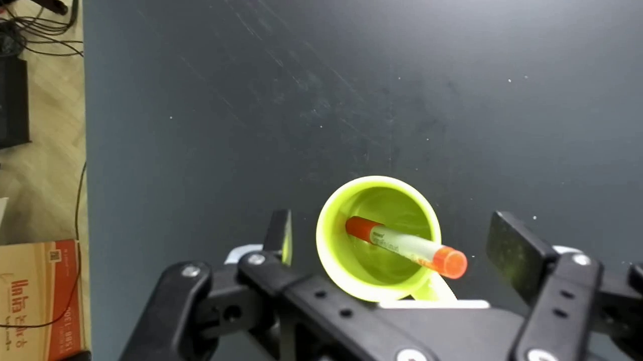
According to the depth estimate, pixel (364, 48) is 14.3 inches from the camera.
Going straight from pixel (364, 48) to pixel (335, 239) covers 7.6 inches.
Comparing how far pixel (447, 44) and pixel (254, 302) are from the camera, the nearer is pixel (254, 302).
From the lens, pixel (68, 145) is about 58.2 inches away.
